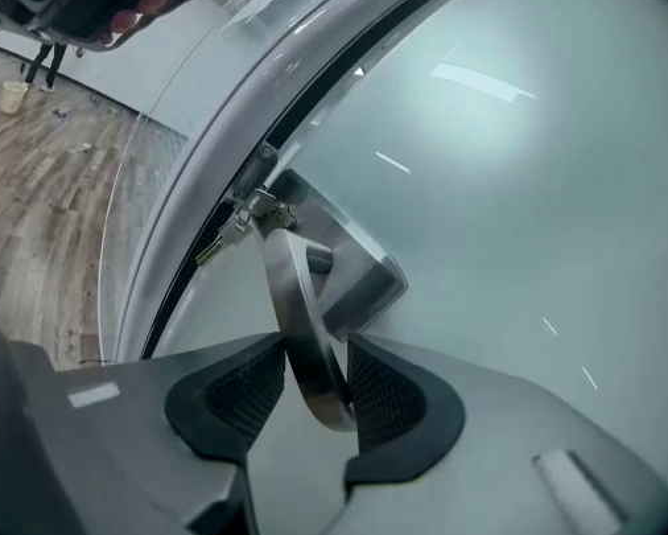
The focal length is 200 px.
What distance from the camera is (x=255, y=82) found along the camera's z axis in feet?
0.38

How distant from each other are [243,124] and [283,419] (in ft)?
0.83

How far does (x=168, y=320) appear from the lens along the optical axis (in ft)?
0.80

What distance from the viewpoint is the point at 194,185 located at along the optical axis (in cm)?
15.2

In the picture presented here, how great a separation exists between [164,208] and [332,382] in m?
0.23

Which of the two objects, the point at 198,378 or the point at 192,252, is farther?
the point at 192,252

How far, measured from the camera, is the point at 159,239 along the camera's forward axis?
0.565 feet

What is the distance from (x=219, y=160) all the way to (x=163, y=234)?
0.11 metres

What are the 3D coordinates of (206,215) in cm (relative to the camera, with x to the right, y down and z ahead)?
(-13.1, -5.1, 17.6)

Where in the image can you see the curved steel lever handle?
(295, 308)

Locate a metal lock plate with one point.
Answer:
(351,258)

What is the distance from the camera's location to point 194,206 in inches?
6.47

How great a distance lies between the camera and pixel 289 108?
140mm

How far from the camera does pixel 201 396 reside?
0.05 meters

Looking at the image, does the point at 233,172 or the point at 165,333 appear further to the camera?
the point at 165,333

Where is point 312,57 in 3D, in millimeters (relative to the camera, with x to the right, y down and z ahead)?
(-16, -178, 114)

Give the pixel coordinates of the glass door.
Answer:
[530,163]

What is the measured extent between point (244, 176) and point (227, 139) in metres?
0.04

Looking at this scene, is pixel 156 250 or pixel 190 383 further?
pixel 156 250

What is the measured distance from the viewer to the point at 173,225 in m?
0.17
